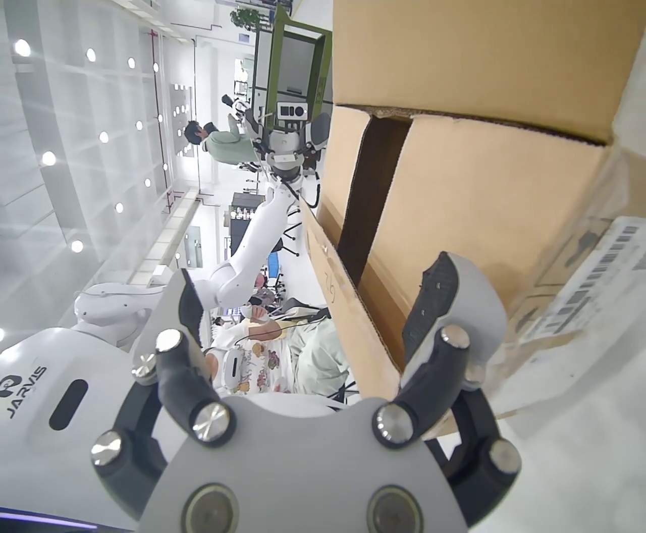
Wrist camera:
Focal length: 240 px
Q: whats closer to the camera the box at <478, 201> or the spot at pixel <402, 21>
Options: the spot at pixel <402, 21> | the box at <478, 201>
A: the box at <478, 201>
Q: When you look at this picture and think about how far things are from the camera, which would you say is nearer, the spot at pixel <132, 93> or the spot at pixel <324, 404>?
Options: the spot at pixel <132, 93> | the spot at pixel <324, 404>
A: the spot at pixel <324, 404>
Q: the spot at pixel <531, 59> vs the spot at pixel <475, 107>, which is further away
Options: the spot at pixel <475, 107> | the spot at pixel <531, 59>
A: the spot at pixel <475, 107>
Q: Which is farther out, the spot at pixel <453, 226> or the spot at pixel <135, 238>?
Options: the spot at pixel <135, 238> | the spot at pixel <453, 226>
A: the spot at pixel <135, 238>
Q: how far the box at <478, 201> from the spot at pixel <475, 107>
Options: 3.6 inches | 1.8 inches
A: 1.8 inches
Q: Can you estimate how far the spot at pixel <531, 59> is from the spot at pixel <132, 93>?
Options: 293.7 inches | 418.3 inches
A: 293.7 inches
